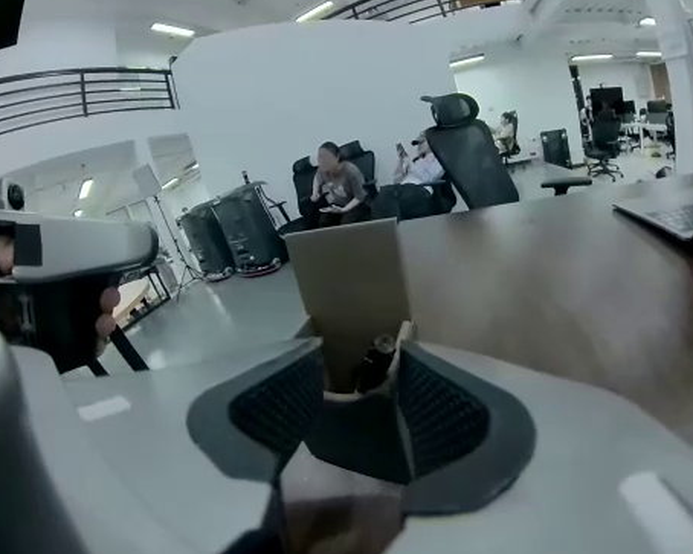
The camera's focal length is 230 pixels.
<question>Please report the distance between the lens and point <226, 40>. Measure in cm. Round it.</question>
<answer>Around 196 centimeters</answer>
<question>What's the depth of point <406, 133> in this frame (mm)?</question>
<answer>Around 1951 millimeters</answer>
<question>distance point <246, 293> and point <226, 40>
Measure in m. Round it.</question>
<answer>Around 3.42 meters</answer>
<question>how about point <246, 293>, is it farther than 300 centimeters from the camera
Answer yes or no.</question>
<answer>No</answer>
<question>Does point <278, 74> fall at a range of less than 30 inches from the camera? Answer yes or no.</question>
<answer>No</answer>
